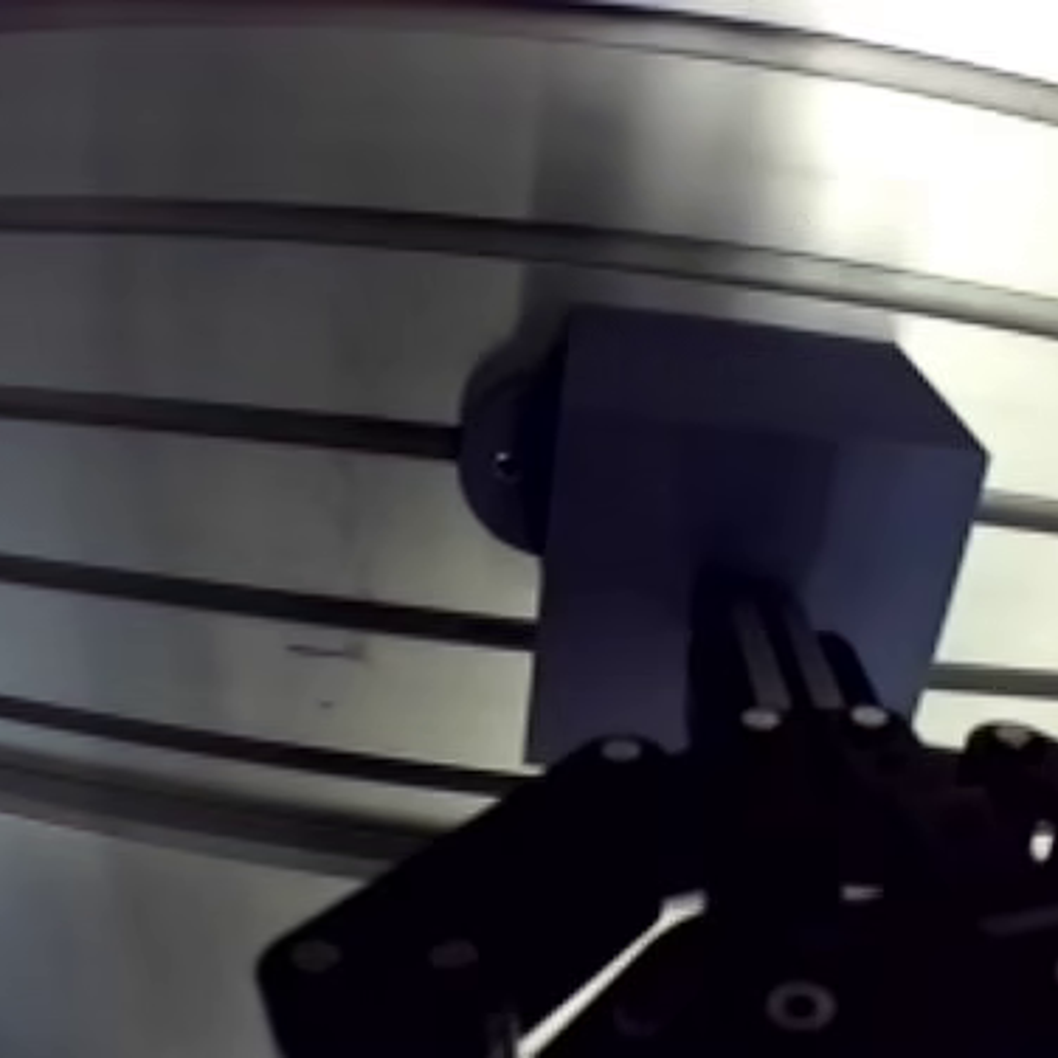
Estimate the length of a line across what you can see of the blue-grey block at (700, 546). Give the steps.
Actual size ~ 7.2 cm
Opposite edges: (548, 533), (954, 569)
Size in the image = sqrt((954 - 548)**2 + (569 - 533)**2) = 408 px
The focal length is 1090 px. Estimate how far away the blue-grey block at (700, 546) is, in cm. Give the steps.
Distance from the camera = focal length * actual size / size in the image = 1090 * 7.2 / 408 = 19.2 cm
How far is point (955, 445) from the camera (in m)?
0.177
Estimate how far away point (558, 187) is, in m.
0.225
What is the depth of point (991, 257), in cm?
22.7
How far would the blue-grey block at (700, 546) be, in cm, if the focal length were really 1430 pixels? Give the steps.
Distance from the camera = focal length * actual size / size in the image = 1430 * 7.2 / 408 = 25.2 cm
